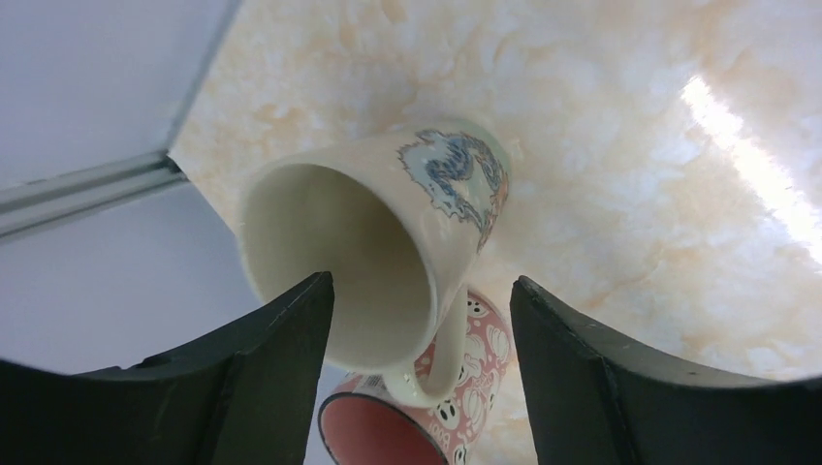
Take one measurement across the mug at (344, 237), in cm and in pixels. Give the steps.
Real size: about 9.7 cm
Endpoints: (239, 209), (468, 271)
Size in the image = sqrt((468 - 239)^2 + (271 - 209)^2) = 237 px
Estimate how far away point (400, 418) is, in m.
0.208
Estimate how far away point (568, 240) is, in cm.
25.5
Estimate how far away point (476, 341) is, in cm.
26.4
